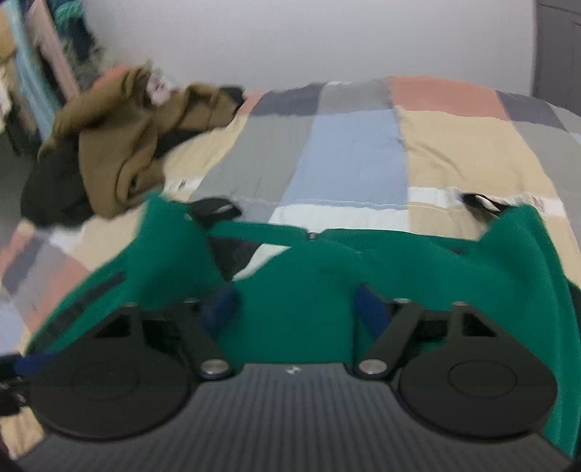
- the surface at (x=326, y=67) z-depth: 145.6 centimetres.
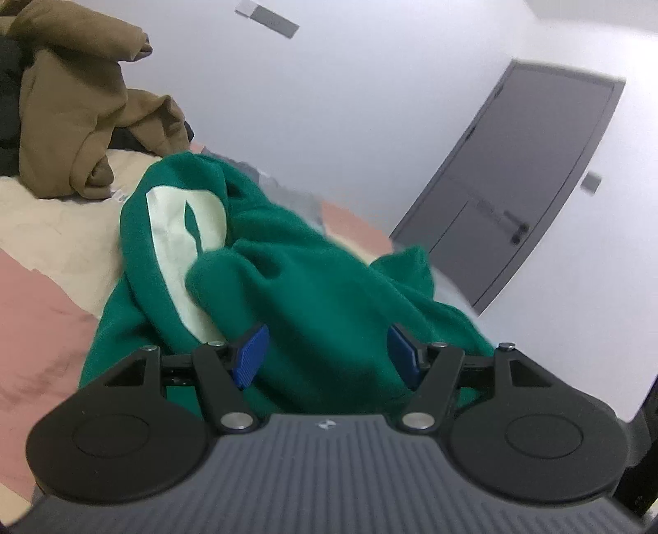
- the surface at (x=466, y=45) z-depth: 158.7 centimetres.
